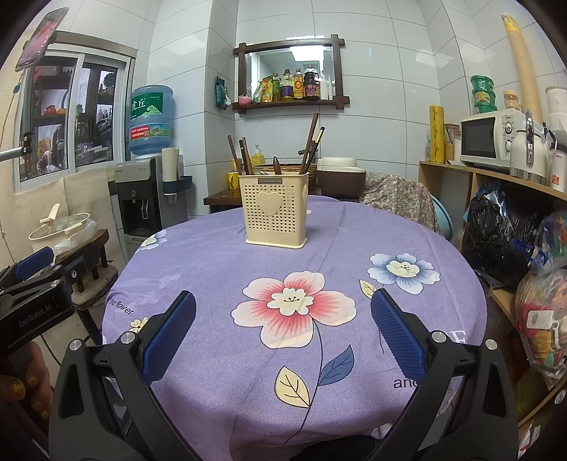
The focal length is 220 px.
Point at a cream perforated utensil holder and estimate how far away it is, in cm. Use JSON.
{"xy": [274, 200], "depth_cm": 43.7}
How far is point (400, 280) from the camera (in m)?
0.32
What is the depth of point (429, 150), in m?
1.12
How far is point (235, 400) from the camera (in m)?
0.15
